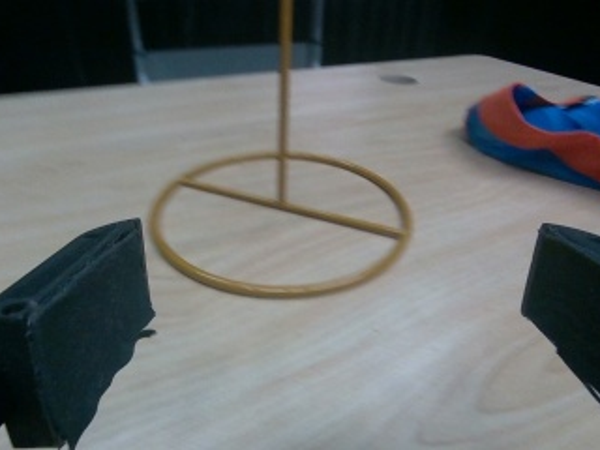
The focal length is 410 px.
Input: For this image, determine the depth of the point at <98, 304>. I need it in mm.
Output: 72 mm
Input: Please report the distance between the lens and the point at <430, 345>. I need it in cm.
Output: 17 cm
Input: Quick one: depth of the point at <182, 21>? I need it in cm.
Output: 180 cm
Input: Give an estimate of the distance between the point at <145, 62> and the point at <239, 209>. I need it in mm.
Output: 1540 mm
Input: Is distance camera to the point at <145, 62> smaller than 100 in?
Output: yes
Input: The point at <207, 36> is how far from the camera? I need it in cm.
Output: 187 cm
